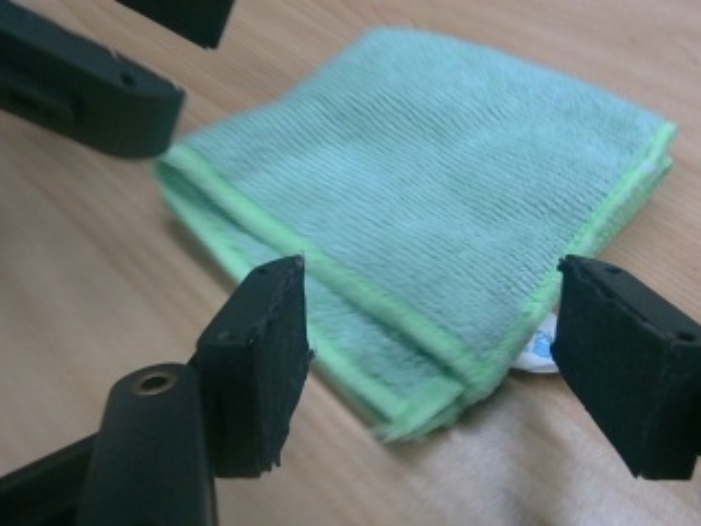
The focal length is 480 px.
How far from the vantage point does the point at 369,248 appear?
0.13 metres

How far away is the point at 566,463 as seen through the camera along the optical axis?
4.35 inches

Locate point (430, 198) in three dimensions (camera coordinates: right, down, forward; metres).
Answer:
(0.024, -0.020, 0.143)

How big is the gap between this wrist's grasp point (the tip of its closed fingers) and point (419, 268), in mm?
18

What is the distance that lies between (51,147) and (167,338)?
120mm

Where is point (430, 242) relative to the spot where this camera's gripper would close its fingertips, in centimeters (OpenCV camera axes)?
(0.4, -1.2, 2.2)

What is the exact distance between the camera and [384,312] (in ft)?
0.40

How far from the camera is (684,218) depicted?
0.15 meters

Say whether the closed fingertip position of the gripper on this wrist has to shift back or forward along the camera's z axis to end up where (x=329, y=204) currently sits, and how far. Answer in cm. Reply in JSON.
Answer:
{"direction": "forward", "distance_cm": 3.3}

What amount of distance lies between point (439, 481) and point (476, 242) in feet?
0.20

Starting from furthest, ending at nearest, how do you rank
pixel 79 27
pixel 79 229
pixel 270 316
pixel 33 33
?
pixel 79 27 > pixel 79 229 > pixel 33 33 > pixel 270 316

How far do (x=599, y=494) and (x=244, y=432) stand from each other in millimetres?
87

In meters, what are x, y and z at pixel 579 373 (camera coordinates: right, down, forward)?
(0.040, 0.019, 0.080)

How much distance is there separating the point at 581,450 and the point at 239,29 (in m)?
0.25

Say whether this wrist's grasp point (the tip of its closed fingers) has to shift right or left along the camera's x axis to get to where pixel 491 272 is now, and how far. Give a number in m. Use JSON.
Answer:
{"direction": "right", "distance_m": 0.019}

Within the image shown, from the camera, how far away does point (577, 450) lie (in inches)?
4.40

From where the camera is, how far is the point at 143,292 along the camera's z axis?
0.16 meters

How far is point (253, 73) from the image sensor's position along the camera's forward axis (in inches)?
9.00

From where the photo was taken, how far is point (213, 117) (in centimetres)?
21.2

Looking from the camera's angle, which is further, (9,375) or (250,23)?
(250,23)

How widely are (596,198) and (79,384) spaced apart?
157 mm

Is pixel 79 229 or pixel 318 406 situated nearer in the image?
pixel 318 406

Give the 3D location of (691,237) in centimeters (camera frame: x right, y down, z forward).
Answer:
(10.9, -0.8, 14.3)

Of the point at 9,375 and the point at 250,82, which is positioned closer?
the point at 9,375

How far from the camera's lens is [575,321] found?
0.08 meters

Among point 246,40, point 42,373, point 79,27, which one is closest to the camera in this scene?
point 42,373

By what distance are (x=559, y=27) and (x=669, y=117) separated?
78mm
